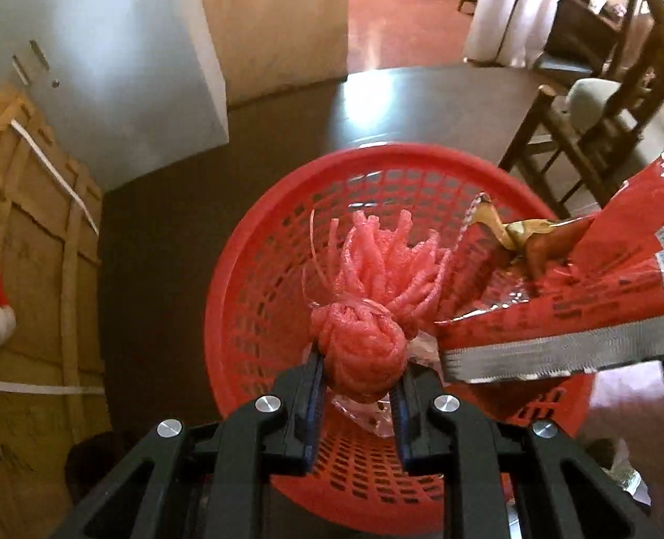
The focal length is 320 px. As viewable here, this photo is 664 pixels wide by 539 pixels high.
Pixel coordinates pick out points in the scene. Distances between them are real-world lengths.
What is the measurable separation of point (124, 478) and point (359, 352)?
6.8cm

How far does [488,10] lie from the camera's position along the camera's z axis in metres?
1.014

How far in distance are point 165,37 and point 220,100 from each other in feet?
1.161

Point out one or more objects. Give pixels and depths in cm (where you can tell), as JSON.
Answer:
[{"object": "dark floor", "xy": [162, 218], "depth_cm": 82.6}, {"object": "pink foam net", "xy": [363, 345]}, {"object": "red basket", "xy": [262, 292], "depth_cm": 17.3}]

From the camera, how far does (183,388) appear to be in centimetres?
64.2

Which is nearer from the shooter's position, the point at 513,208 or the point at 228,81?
the point at 513,208

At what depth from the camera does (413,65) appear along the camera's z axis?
1301 mm

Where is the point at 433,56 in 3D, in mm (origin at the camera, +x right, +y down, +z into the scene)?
(498, -1095, 1345)

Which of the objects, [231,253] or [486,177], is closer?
[231,253]

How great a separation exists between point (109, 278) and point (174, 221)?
25.4 centimetres

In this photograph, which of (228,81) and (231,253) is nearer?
(231,253)

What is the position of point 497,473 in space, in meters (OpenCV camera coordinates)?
(0.032, 0.041, 0.049)

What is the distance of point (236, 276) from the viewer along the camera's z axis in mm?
152

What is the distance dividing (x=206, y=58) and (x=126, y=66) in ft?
0.886

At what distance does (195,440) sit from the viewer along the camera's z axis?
0.227 ft

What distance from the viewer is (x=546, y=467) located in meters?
0.047

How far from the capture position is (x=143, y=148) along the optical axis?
0.816 meters

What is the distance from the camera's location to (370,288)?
9.6 cm
